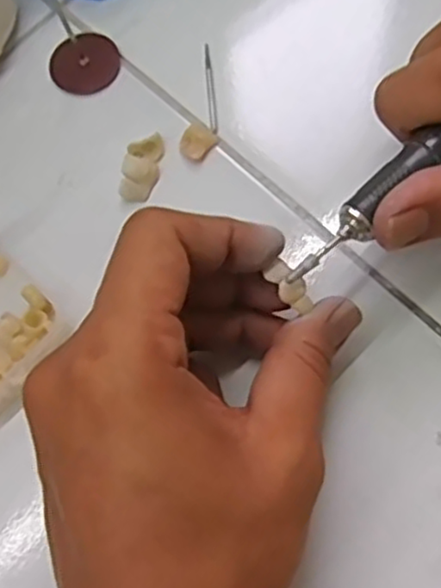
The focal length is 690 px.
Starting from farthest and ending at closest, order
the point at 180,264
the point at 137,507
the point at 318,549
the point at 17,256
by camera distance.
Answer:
the point at 17,256 > the point at 318,549 > the point at 180,264 > the point at 137,507

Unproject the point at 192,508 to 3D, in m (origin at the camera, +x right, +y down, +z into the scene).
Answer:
(-0.007, 0.055, 0.175)

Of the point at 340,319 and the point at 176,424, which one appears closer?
the point at 176,424

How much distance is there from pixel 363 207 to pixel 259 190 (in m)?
0.07

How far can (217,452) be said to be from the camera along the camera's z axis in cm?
18.2

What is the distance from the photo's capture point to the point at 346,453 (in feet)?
0.80

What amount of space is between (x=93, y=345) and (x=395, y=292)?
129mm

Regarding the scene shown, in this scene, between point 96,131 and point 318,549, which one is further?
point 96,131

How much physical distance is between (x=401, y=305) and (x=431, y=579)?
0.10 meters

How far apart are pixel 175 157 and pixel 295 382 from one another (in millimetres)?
121

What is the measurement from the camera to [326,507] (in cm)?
23.8

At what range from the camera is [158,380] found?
0.18 m

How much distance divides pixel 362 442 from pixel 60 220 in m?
0.15

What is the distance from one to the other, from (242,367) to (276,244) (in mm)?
52

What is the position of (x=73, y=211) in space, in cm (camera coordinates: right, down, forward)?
(-6.0, -3.4, 28.5)

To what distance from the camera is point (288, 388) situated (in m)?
0.21

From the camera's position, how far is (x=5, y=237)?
0.28 m

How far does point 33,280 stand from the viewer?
0.28 m

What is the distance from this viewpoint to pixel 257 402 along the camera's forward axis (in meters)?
0.20

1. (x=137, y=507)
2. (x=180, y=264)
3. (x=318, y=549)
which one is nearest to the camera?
(x=137, y=507)

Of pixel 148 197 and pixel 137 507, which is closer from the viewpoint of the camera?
pixel 137 507

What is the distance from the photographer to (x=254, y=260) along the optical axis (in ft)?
0.73

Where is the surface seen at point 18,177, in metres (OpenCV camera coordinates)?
(-0.083, -0.048, 0.289)
